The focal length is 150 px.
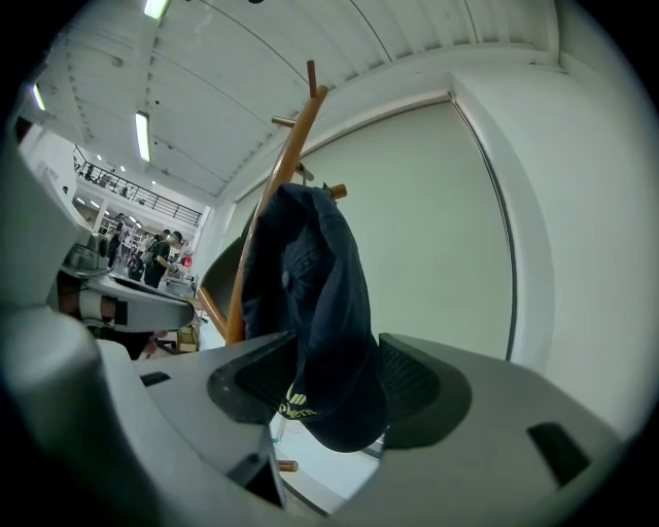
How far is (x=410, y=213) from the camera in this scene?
687 millimetres

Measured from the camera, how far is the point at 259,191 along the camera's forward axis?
2.184 meters

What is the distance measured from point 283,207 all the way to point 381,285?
0.652 meters

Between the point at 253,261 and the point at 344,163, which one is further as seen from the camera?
the point at 344,163

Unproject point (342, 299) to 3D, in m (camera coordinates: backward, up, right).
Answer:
(-0.089, -0.022, 0.006)

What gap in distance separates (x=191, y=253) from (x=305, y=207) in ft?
23.642

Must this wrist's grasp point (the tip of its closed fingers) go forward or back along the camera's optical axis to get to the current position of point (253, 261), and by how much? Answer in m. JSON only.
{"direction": "forward", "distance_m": 0.023}

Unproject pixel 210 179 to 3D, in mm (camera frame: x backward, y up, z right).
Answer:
(-2664, 1779, -2634)

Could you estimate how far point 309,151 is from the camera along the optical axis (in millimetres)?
1437

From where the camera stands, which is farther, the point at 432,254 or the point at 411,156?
the point at 411,156

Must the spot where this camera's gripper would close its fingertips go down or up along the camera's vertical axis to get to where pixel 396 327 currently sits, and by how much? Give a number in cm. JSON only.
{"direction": "down", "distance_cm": 23.0}

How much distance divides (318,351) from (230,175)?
3.579 m

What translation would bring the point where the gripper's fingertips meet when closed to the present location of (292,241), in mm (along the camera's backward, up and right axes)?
(-18, 69, -24)

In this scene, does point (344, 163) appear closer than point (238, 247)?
No

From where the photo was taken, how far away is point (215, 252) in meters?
2.838

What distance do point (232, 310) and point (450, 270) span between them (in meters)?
0.690

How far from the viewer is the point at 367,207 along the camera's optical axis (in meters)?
0.854

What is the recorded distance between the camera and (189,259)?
15.740ft

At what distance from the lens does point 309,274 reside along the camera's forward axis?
0.111 m

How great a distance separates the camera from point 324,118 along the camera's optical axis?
3.737ft

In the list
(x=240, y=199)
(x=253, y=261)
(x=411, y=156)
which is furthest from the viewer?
(x=240, y=199)

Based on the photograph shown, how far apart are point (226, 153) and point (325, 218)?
9.971 feet

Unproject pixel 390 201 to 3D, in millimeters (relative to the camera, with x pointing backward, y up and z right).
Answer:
(-769, 319, 316)

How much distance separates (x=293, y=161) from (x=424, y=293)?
63.1 cm

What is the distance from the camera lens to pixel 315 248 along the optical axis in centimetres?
11.1

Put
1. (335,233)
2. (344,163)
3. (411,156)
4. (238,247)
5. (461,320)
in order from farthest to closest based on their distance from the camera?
(344,163) > (411,156) > (461,320) > (238,247) > (335,233)

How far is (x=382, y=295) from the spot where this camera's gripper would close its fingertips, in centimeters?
63.0
